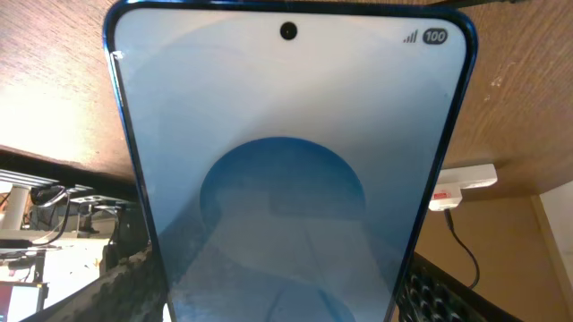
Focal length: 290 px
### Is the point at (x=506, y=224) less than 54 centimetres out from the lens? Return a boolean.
False

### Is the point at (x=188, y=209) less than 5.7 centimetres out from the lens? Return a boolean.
False

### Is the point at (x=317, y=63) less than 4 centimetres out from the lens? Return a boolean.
False

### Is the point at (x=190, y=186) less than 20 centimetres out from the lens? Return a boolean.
True

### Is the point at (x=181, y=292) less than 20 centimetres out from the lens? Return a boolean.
True

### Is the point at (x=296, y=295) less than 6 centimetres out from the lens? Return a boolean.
False

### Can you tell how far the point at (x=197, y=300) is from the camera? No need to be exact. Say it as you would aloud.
Nine centimetres

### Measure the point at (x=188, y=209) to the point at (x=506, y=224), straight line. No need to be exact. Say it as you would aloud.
Ninety centimetres

